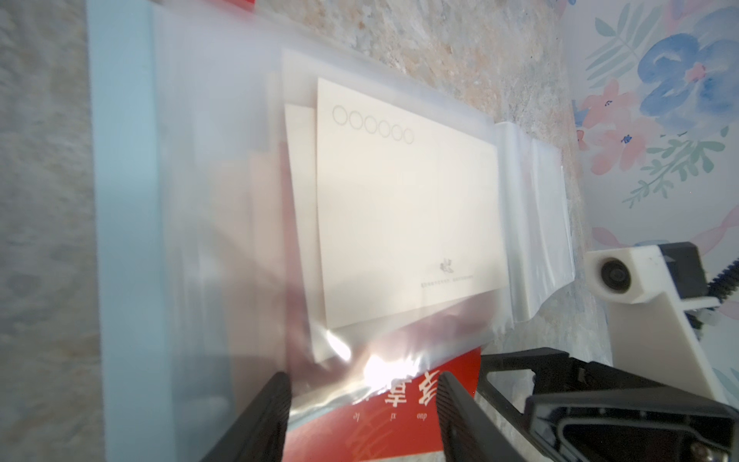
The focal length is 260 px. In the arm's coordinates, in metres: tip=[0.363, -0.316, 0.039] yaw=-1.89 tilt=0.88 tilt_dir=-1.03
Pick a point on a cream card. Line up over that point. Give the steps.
Cream card: at (412, 231)
Where the gripper would land: (350, 374)
Gap right in the picture: about 0.031 m
Gap up in the picture: about 0.056 m
Picture right, in the arm's axes = (cos(yaw), sin(yaw)) = (cos(-1.89), sin(-1.89)) = (-0.314, -0.949)
Picture up, in the arm's axes = (-sin(yaw), cos(yaw)) = (0.949, -0.314)
Move = gap right * picture right + gap up * picture up = 0.031 * (-0.314, -0.949) + 0.056 * (0.949, -0.314) = (0.043, -0.047) m
New position = tip + move = (0.363, -0.316) + (0.043, -0.047) = (0.406, -0.363) m
Distance to move = sqrt(0.043^2 + (-0.047)^2) = 0.064 m
Lined up before the move (within 0.02 m)? 0.064 >= 0.02, so no
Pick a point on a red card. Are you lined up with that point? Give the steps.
Red card: at (388, 426)
Where the gripper would land: (350, 374)
Gap right in the picture: about 0.036 m
Gap up in the picture: about -0.035 m
Picture right, in the arm's axes = (cos(yaw), sin(yaw)) = (cos(-1.89), sin(-1.89)) = (-0.314, -0.949)
Picture up, in the arm's axes = (-sin(yaw), cos(yaw)) = (0.949, -0.314)
Move = gap right * picture right + gap up * picture up = 0.036 * (-0.314, -0.949) + (-0.035) * (0.949, -0.314) = (-0.045, -0.023) m
New position = tip + move = (0.363, -0.316) + (-0.045, -0.023) = (0.318, -0.339) m
Distance to move = sqrt((-0.045)^2 + (-0.023)^2) = 0.051 m
Lined up (within 0.02 m)? 0.051 >= 0.02, so no
